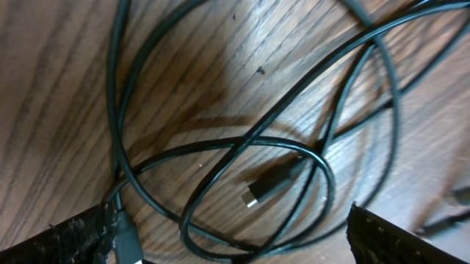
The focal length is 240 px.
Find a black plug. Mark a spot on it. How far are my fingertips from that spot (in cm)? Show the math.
Where the fingertips would meet: at (233, 216), depth ≈ 9.5 cm
Black plug: at (280, 175), depth ≈ 13.7 cm
Ahead = object depth - fingertip depth = 13.7 - 9.5 = 4.2 cm
Right of the fingertips ≈ 2.6 cm
Down from the fingertips ≈ -0.9 cm
Distance = sqrt(ahead^2 + right^2 + down^2) = sqrt(4.2^2 + 2.6^2 + (-0.9)^2) = 5.0 cm
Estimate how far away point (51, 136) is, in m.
0.119
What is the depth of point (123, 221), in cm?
14.0
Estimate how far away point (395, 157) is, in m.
0.156
